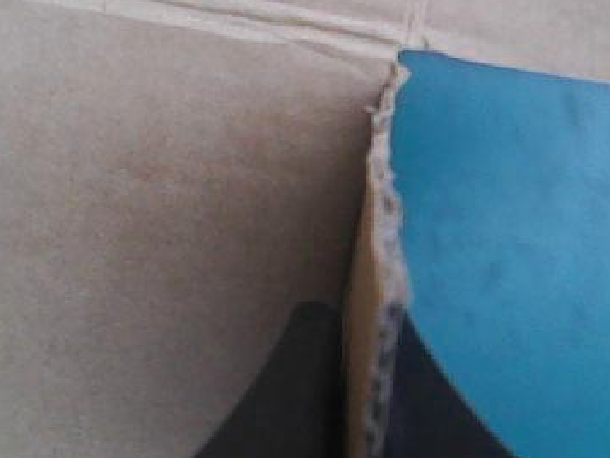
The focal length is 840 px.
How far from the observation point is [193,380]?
0.163 m

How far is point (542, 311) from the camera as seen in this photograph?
0.519ft

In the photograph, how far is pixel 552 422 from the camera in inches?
6.58

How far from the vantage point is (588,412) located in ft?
0.546

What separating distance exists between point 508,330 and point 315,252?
0.039 m

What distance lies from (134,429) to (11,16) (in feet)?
0.263

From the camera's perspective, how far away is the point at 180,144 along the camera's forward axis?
0.146 meters

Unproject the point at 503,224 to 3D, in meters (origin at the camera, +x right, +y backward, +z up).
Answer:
(0.036, -0.152, 0.001)

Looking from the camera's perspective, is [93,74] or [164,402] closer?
[93,74]

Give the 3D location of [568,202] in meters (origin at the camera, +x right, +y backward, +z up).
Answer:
(0.047, -0.150, 0.005)

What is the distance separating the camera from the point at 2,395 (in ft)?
0.539

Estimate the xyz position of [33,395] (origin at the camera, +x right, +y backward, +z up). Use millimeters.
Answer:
(-50, -164, -31)

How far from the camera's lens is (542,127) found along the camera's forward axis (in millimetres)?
145

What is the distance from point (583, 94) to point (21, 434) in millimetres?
121

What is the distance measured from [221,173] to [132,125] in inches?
0.68

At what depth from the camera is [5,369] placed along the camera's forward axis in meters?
0.162

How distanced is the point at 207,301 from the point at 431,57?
0.197 feet

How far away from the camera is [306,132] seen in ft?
0.477

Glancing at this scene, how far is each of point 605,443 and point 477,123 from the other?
0.071 meters

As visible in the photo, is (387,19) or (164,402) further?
(164,402)

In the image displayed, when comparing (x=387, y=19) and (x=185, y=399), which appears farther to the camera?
(x=185, y=399)
